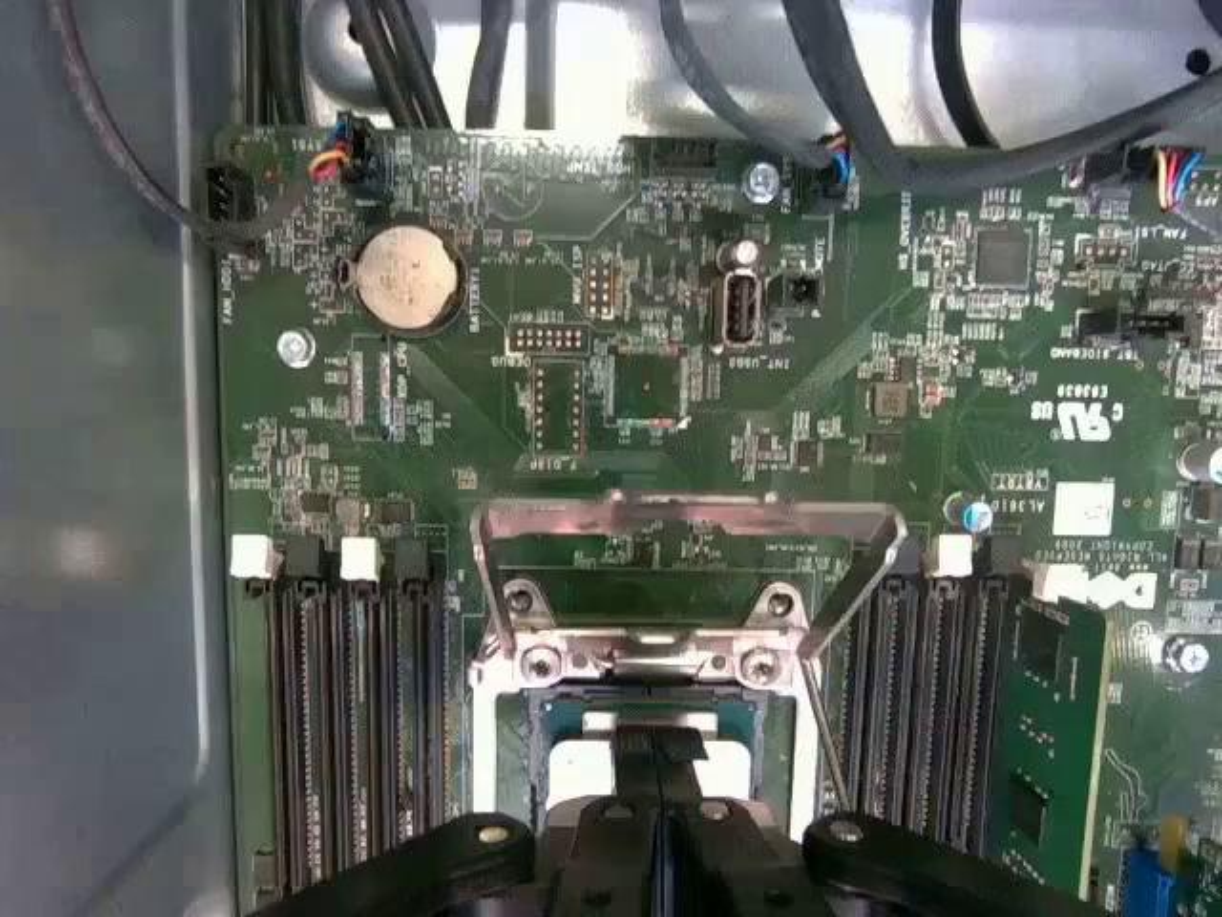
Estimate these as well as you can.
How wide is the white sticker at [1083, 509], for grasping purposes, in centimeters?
1.3 cm
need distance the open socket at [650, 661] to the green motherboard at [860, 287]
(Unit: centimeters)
8.9 cm
